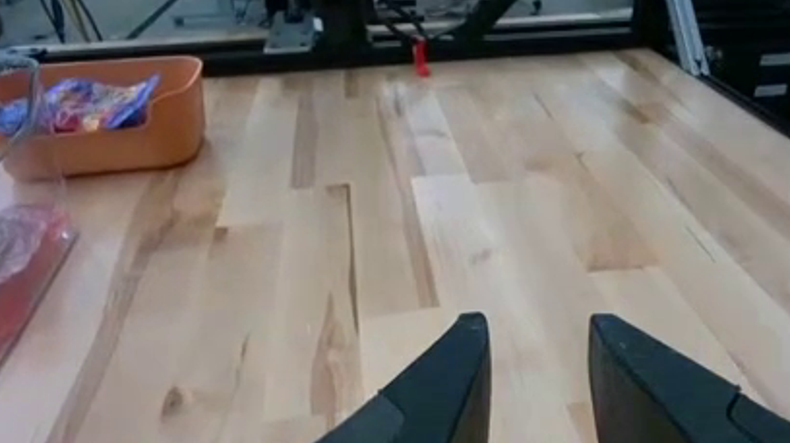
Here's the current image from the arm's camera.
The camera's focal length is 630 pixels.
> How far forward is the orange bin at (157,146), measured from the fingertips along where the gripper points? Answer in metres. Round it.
Approximately 0.36 metres.
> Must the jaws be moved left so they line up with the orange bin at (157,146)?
Yes.
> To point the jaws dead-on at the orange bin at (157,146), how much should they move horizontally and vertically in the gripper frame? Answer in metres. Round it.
0.25 metres to the left and 0.04 metres down.
